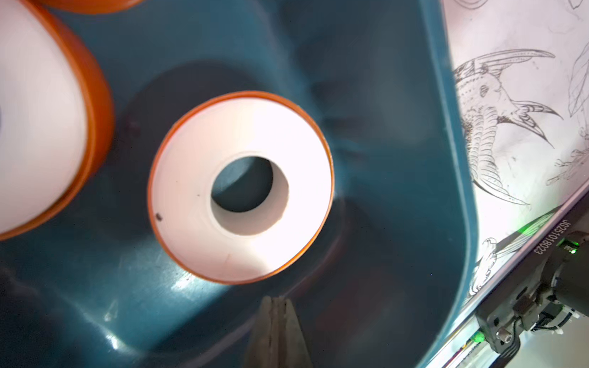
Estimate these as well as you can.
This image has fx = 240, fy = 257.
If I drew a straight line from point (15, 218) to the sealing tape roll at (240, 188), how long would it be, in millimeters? About 73 mm.
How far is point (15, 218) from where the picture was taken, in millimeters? About 62 mm.
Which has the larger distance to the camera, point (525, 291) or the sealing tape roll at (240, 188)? Point (525, 291).
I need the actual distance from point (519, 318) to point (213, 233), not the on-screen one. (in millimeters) About 317 mm.
